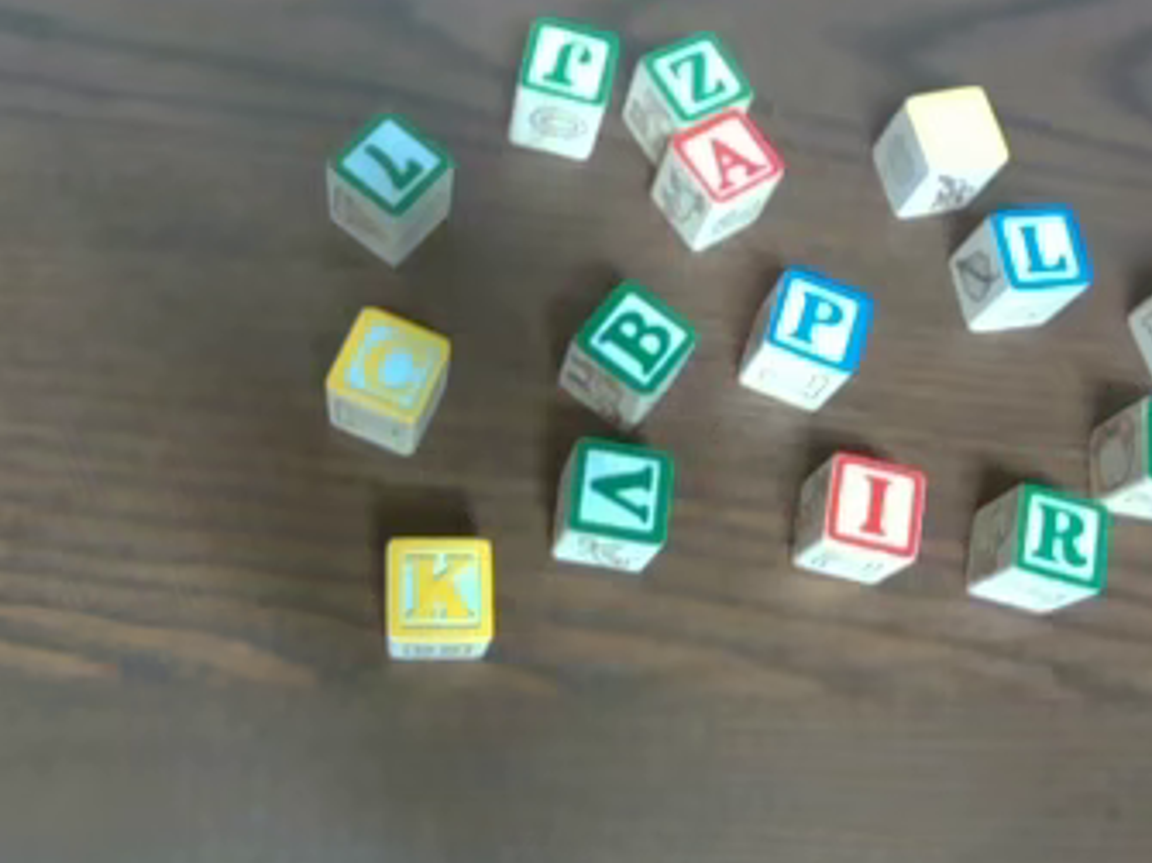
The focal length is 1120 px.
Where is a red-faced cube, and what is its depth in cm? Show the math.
Pixel: (857, 520)
Edges: (798, 503), (918, 533)
Size in the image = sqrt((918 - 798)^2 + (533 - 503)^2) = 124 px
True size: about 3.7 cm
Depth = focal length * true size / size in the image = 1120 * 3.7 / 124 = 33.4 cm
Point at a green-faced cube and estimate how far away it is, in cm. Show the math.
Pixel: (390, 173)
Edges: (348, 229), (435, 142)
Size in the image = sqrt((435 - 348)^2 + (229 - 142)^2) = 123 px
True size: about 4.0 cm
Depth = focal length * true size / size in the image = 1120 * 4.0 / 123 = 36.4 cm
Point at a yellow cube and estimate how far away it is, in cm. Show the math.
Pixel: (390, 366)
Edges: (360, 435), (416, 324)
Size in the image = sqrt((416 - 360)^2 + (435 - 324)^2) = 124 px
True size: about 3.8 cm
Depth = focal length * true size / size in the image = 1120 * 3.8 / 124 = 34.3 cm
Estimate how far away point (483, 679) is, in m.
0.346
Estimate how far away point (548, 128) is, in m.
0.384
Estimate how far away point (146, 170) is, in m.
0.378
